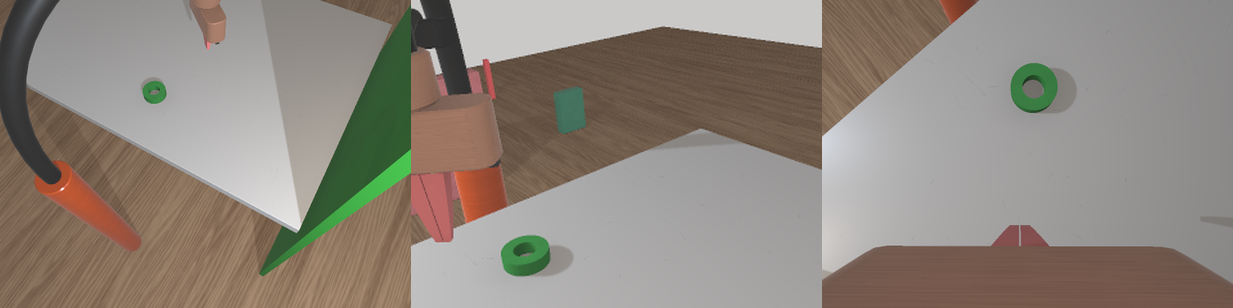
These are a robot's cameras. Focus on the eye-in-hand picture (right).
3D dist point (x=1025, y=143) to point (x=834, y=189) (centimeters)	28.8
point (x=963, y=194) camera range (centimeters)	30.1
Euclidean distance point (x=1216, y=155) to point (x=855, y=152) (centimeters)	52.6
measured distance point (x=963, y=194) to point (x=1171, y=28) (centimeters)	38.4
point (x=834, y=189) observed depth (centimeters)	28.7
